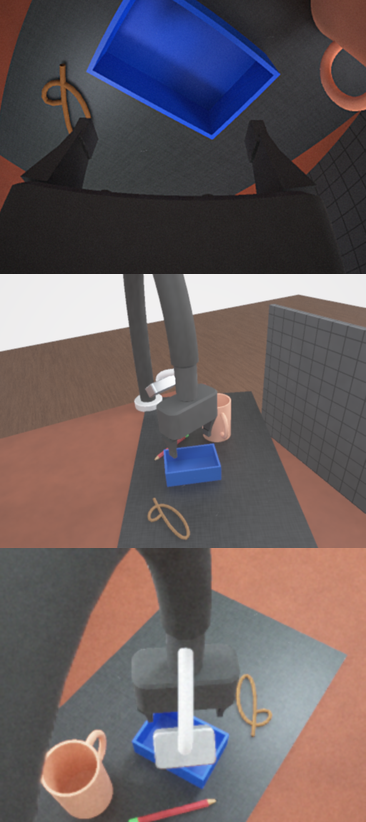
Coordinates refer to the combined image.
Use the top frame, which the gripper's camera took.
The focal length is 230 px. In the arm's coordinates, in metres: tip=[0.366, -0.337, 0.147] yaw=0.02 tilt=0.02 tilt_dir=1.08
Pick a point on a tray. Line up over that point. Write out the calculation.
Tray: at (180, 57)
Where the gripper would land: (175, 65)
Offset right in the picture: about 0.005 m
Offset up in the picture: about 0.007 m
Picture right, in the arm's axes = (cos(yaw), sin(yaw)) = (cos(0.02), sin(0.02)) = (1.000, 0.020)
Picture up, in the arm's axes = (-sin(yaw), cos(yaw)) = (-0.020, 1.000)
Move = offset right * picture right + offset up * picture up = 0.005 * (1.000, 0.020) + 0.007 * (-0.020, 1.000) = (0.005, 0.007) m
Target = tip + move = (0.366, -0.337) + (0.005, 0.007) = (0.371, -0.330) m
Distance to move = sqrt(0.005^2 + 0.007^2) = 0.009 m
Lined up to begin with (within 0.02 m)? 0.009 < 0.02, so yes
